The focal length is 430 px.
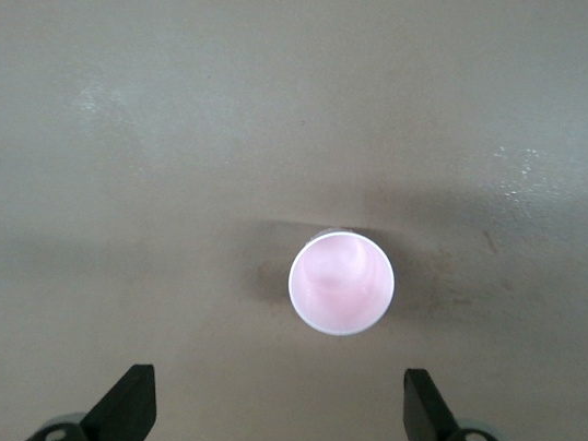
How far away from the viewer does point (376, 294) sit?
0.33 m

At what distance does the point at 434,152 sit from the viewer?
1.209ft

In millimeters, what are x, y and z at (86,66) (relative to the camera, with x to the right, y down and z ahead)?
(-178, -133, 371)

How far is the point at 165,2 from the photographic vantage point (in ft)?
1.18

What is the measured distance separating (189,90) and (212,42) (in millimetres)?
45

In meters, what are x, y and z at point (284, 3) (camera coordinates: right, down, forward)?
(-0.007, -0.181, 0.356)

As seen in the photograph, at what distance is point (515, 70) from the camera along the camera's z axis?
0.35m

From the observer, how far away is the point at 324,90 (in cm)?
36.5

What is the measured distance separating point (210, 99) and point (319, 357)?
0.26 metres

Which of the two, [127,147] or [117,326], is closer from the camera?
[127,147]

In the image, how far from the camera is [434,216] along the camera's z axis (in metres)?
0.38

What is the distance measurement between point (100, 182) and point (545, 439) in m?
0.49

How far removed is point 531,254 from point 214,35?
0.34 meters

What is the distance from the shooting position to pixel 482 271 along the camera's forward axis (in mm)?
382

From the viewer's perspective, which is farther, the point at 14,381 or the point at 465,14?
the point at 14,381

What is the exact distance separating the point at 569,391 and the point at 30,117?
0.56 metres

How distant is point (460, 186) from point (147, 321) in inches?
12.46

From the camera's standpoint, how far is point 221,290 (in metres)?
0.40

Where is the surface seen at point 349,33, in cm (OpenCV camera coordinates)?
(4.7, -15.7, 35.7)

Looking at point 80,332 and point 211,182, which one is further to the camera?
point 80,332

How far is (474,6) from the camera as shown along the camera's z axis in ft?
1.14
